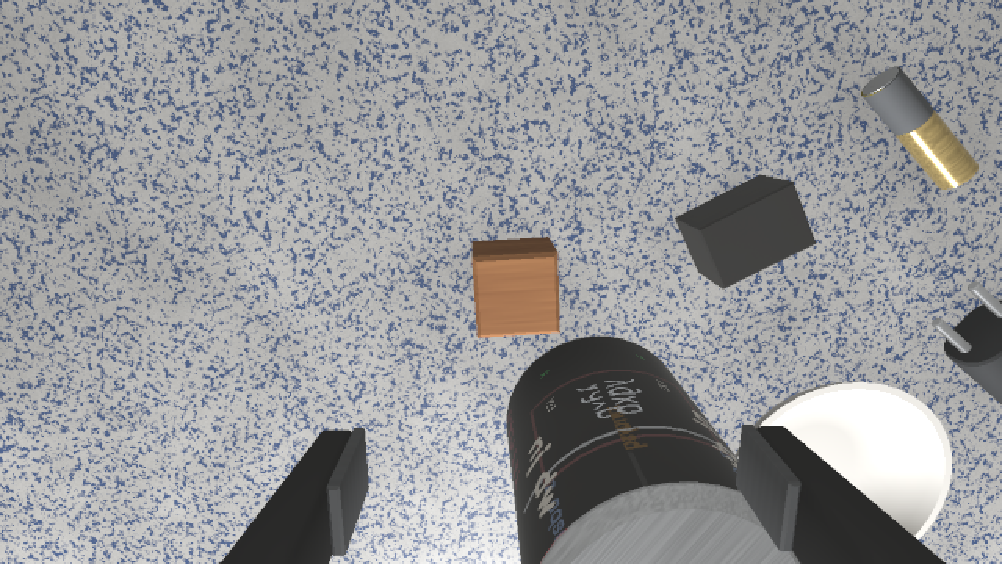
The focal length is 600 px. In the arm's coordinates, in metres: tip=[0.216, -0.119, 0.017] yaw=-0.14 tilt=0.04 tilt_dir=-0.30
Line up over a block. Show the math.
Block: pixel (515, 287)
Spot straight below the gripper: (516, 300)
Error right in the picture ~ 0.000 m
Error up in the picture ~ 0.005 m
Picture right, in the arm's axes = (cos(yaw), sin(yaw)) = (cos(-0.14), sin(-0.14)) = (0.990, -0.140)
Picture up, in the arm's axes = (-sin(yaw), cos(yaw)) = (0.140, 0.990)
Move = error right * picture right + error up * picture up = 0.000 * (0.990, -0.140) + 0.005 * (0.140, 0.990) = (0.001, 0.005) m
New position = tip + move = (0.216, -0.119) + (0.001, 0.005) = (0.217, -0.114) m
Length of the move = sqrt(0.001**2 + 0.005**2) = 0.005 m
Lined up before moving (within 0.02 m)? 0.005 < 0.02, so yes
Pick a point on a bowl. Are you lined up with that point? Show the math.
Bowl: pixel (875, 445)
Spot straight below the gripper: (516, 300)
Error right in the picture ~ 0.158 m
Error up in the picture ~ -0.078 m
Picture right, in the arm's axes = (cos(yaw), sin(yaw)) = (cos(-0.14), sin(-0.14)) = (0.990, -0.140)
Picture up, in the arm's axes = (-sin(yaw), cos(yaw)) = (0.140, 0.990)
Move = error right * picture right + error up * picture up = 0.158 * (0.990, -0.140) + (-0.078) * (0.140, 0.990) = (0.145, -0.099) m
New position = tip + move = (0.216, -0.119) + (0.145, -0.099) = (0.361, -0.218) m
Length of the move = sqrt(0.145**2 + (-0.099)**2) = 0.176 m
Lined up (within 0.02 m)? 0.176 >= 0.02, so no
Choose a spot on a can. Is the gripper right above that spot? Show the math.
Can: pixel (623, 466)
Spot straight below the gripper: (516, 300)
Error right in the picture ~ 0.024 m
Error up in the picture ~ -0.025 m
Picture right, in the arm's axes = (cos(yaw), sin(yaw)) = (cos(-0.14), sin(-0.14)) = (0.990, -0.140)
Picture up, in the arm's axes = (-sin(yaw), cos(yaw)) = (0.140, 0.990)
Move = error right * picture right + error up * picture up = 0.024 * (0.990, -0.140) + (-0.025) * (0.140, 0.990) = (0.020, -0.028) m
New position = tip + move = (0.216, -0.119) + (0.020, -0.028) = (0.236, -0.147) m
Length of the move = sqrt(0.020**2 + (-0.028)**2) = 0.034 m
Lined up (within 0.02 m)? 0.034 >= 0.02, so no
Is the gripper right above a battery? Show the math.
Battery: pixel (919, 129)
Spot straight below the gripper: (516, 300)
Error right in the picture ~ 0.148 m
Error up in the picture ~ 0.056 m
Picture right, in the arm's axes = (cos(yaw), sin(yaw)) = (cos(-0.14), sin(-0.14)) = (0.990, -0.140)
Picture up, in the arm's axes = (-sin(yaw), cos(yaw)) = (0.140, 0.990)
Move = error right * picture right + error up * picture up = 0.148 * (0.990, -0.140) + 0.056 * (0.140, 0.990) = (0.154, 0.035) m
New position = tip + move = (0.216, -0.119) + (0.154, 0.035) = (0.370, -0.084) m
Length of the move = sqrt(0.154**2 + 0.035**2) = 0.158 m
Lined up (within 0.02 m)? 0.158 >= 0.02, so no
